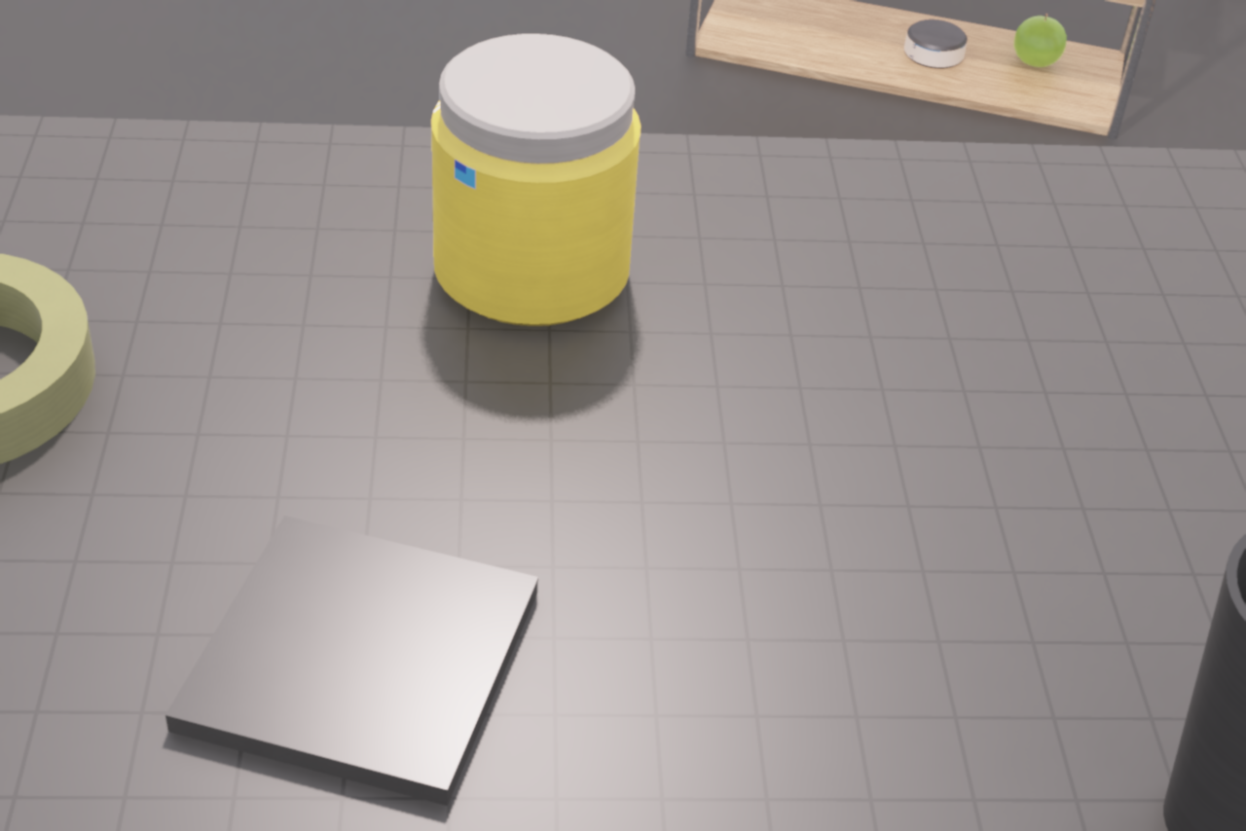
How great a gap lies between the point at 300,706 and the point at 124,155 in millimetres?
355

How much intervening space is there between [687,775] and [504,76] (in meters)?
0.299

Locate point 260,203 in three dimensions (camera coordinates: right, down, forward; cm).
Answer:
(-16.6, -9.7, 82.6)

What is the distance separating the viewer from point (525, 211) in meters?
0.725

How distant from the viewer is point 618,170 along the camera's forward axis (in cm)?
73.2

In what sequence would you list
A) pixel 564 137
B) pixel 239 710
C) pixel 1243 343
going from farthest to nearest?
pixel 1243 343 > pixel 564 137 > pixel 239 710

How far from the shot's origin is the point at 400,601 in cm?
63.8

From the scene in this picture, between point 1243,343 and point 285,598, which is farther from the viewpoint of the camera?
point 1243,343

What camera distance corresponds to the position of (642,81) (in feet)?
8.192

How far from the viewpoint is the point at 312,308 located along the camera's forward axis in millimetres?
772

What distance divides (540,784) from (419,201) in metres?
0.334

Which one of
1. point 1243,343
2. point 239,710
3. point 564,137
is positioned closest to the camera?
point 239,710

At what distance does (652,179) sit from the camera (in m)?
0.860

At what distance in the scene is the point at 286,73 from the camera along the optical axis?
2.458 meters

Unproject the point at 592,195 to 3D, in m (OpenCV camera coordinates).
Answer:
(-0.012, -0.089, 0.728)

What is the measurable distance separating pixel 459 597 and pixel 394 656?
35 millimetres

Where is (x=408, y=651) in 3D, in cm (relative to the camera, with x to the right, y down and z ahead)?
(-7.4, 8.1, 62.1)

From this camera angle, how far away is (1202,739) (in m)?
0.556

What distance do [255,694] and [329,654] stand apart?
0.029 metres

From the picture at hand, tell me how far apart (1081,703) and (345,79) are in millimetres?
1981

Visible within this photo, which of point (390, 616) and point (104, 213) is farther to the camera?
point (104, 213)

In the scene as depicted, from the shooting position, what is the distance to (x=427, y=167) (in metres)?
0.856

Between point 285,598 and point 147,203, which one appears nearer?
point 285,598
